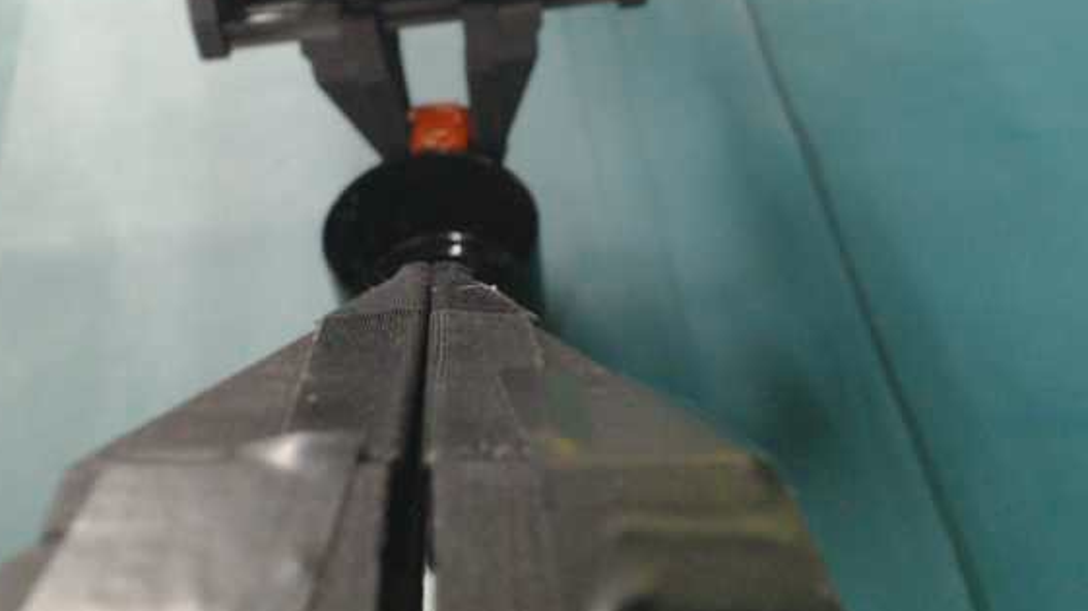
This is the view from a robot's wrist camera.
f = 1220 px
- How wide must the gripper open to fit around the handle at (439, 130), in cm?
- roughly 2.2cm
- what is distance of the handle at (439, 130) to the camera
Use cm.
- roughly 42.5cm
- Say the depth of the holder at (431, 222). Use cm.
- roughly 43.4cm
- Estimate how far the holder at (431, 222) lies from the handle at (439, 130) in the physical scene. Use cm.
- roughly 3.3cm
